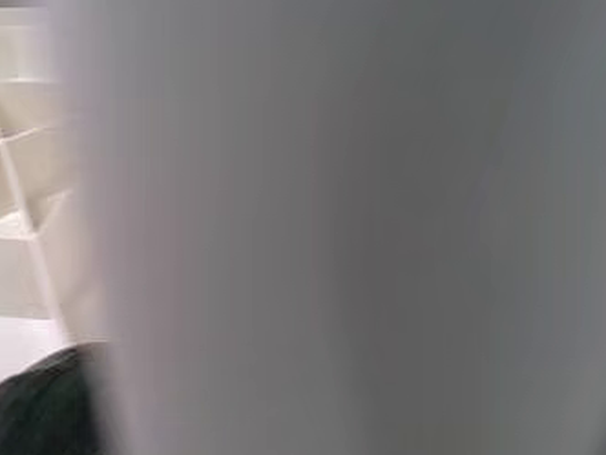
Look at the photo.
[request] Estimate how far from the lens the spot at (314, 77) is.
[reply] That's 1.7 inches.
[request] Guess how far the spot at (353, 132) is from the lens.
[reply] Maybe 1.7 inches.
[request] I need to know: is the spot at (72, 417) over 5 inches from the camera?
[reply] no
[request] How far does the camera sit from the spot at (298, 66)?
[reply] Roughly 1.7 inches from the viewpoint.
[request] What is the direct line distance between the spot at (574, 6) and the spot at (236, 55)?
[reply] 0.8 inches
